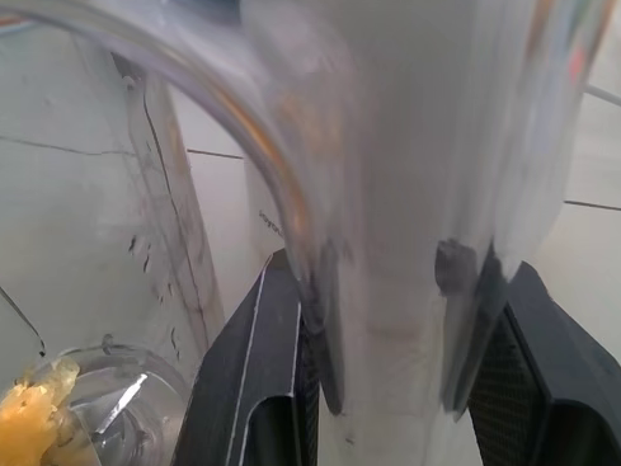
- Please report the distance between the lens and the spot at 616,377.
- 6.4 cm
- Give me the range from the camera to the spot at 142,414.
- 14.5 cm
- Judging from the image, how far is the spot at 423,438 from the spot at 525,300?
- 3.3 cm
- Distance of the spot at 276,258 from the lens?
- 7.8 cm
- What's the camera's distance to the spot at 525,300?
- 7.1 cm
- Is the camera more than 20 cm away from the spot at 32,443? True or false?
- false
